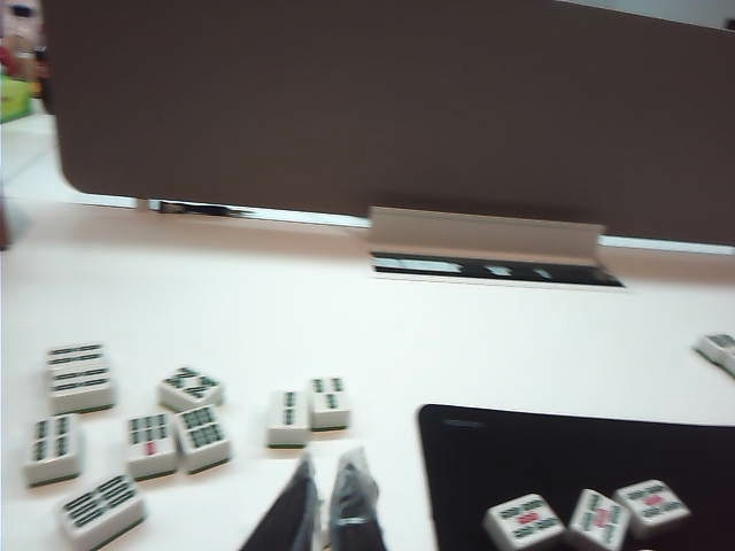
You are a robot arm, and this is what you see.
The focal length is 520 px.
[request] Guess how far the surface at 221,231 is from the lens.
Options: 121.2cm | 194.6cm | 75.5cm
[reply] 75.5cm
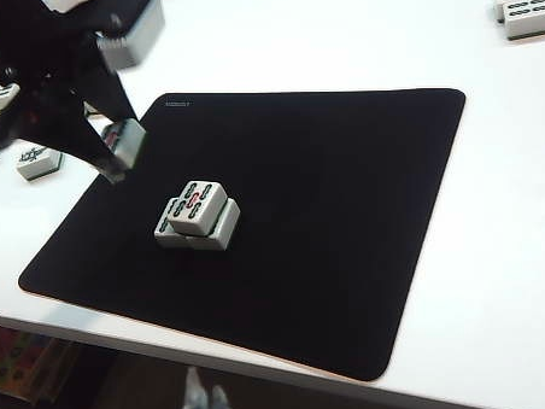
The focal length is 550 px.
[request] Guess how far the surface at 415,77 is from the lens.
Options: 29.6cm | 99.6cm | 182.6cm | 54.3cm
[reply] 54.3cm
